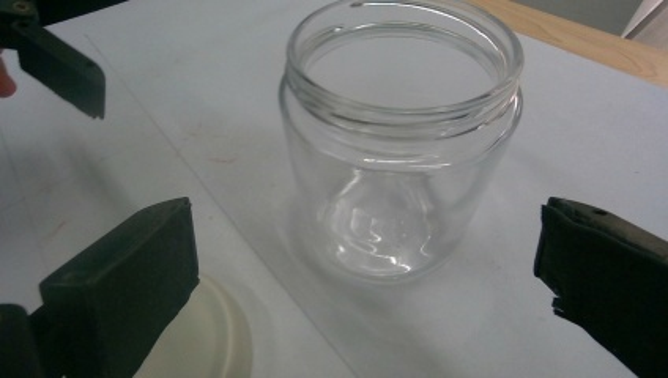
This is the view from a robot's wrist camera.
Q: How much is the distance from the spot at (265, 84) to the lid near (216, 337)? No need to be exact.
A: ~203 mm
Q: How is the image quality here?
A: Slightly soft and a bit grainy
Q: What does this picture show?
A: It shows a clear glass jar without a lid on a white surface, seen between the dark fingers of a gripper.
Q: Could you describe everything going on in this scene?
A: An open, empty clear glass jar stands on a white surface between two dark gripper fingers. A pale round object, which looks like a lid, is partly hidden behind the left finger. Another dark mechanical part shows at the upper left, and a strip of light wood runs along the top right.
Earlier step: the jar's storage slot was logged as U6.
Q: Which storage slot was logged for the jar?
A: The jar's storage slot was logged as U6.
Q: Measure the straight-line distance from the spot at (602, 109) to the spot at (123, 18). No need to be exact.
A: ~448 mm
